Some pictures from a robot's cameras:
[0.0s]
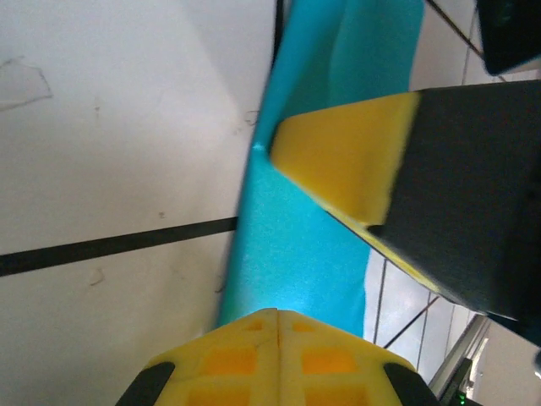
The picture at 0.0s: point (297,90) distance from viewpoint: 4.1 inches
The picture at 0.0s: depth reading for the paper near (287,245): 4.6 inches
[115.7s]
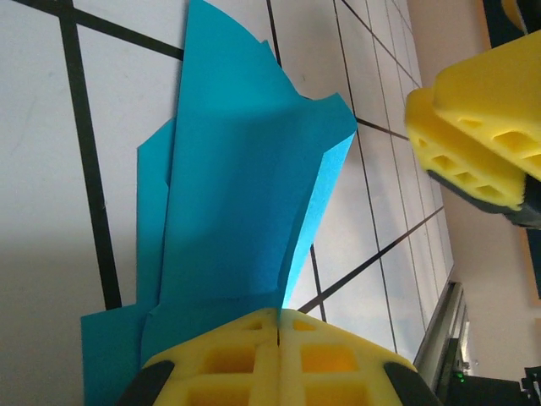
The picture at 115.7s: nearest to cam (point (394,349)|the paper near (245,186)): the paper near (245,186)
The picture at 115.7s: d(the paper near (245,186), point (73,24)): 2.6 inches
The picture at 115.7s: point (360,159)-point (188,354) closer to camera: point (188,354)
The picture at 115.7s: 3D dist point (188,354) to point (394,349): 8.5 inches
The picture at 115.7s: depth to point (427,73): 24.0 inches
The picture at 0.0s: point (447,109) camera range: 3.0 inches
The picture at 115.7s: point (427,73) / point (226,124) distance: 24.5 inches
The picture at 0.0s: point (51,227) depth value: 2.5 inches
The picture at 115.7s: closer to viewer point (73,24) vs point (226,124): point (73,24)
